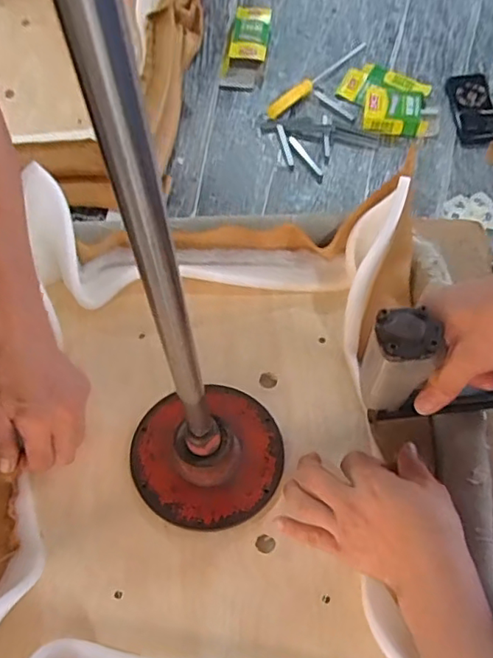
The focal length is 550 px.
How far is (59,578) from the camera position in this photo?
1.512 feet

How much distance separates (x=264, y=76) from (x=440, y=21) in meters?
0.406

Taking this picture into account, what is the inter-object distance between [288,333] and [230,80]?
0.825 meters

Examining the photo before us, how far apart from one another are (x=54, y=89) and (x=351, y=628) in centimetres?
109.1

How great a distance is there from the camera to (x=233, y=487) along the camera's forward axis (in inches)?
19.46

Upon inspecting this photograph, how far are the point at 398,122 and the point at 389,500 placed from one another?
0.944m

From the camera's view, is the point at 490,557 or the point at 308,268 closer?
the point at 490,557

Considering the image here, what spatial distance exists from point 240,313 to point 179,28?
863mm

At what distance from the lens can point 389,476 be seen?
425 mm

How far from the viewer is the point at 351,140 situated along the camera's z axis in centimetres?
119.7

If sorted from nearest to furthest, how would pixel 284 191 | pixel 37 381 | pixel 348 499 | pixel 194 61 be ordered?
pixel 348 499 < pixel 37 381 < pixel 284 191 < pixel 194 61

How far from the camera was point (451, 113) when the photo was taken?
1222 mm

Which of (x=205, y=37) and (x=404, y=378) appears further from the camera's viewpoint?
(x=205, y=37)

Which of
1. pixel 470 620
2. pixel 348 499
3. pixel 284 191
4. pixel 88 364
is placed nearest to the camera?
pixel 470 620

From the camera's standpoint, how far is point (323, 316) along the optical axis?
616 millimetres

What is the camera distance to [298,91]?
1227 millimetres

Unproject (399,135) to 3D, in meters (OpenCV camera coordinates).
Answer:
(0.301, -0.348, 1.197)

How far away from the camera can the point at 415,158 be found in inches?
45.99

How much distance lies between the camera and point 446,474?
0.489 m

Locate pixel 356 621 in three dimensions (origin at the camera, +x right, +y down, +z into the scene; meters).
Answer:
(0.099, 0.263, 0.440)

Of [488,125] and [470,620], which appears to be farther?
[488,125]

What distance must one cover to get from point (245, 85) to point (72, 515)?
1.022 metres

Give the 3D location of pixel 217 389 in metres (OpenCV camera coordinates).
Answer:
(-0.028, 0.066, 0.543)
